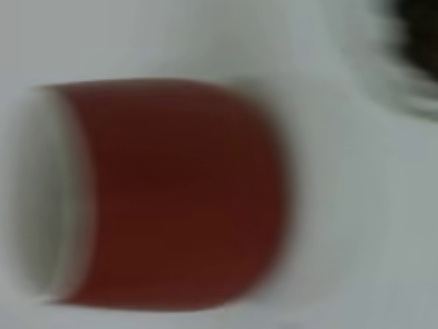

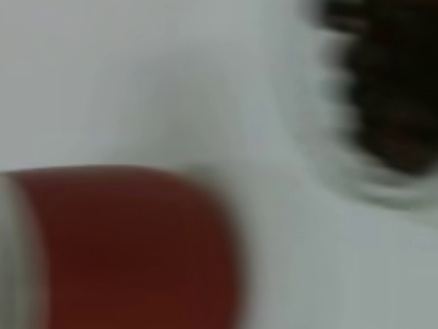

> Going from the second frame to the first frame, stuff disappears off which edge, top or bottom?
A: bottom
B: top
B
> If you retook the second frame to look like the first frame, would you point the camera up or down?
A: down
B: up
A
